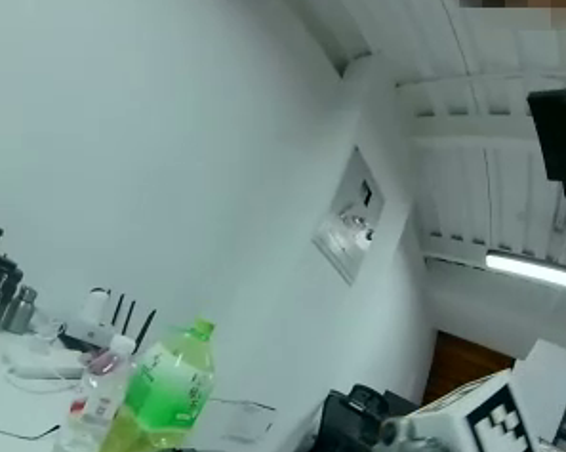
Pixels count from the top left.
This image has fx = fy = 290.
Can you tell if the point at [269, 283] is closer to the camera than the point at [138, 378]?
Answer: No
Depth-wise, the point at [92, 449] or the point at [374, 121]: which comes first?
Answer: The point at [92, 449] is nearer the lens.
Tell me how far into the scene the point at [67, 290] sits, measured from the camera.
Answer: About 31.2 inches.
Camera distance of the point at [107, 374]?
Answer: About 10.7 inches.
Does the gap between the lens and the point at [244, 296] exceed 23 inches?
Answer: Yes
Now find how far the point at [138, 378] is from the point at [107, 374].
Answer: Somewhere around 1.8 inches.
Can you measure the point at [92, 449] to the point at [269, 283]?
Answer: Roughly 42.7 inches.
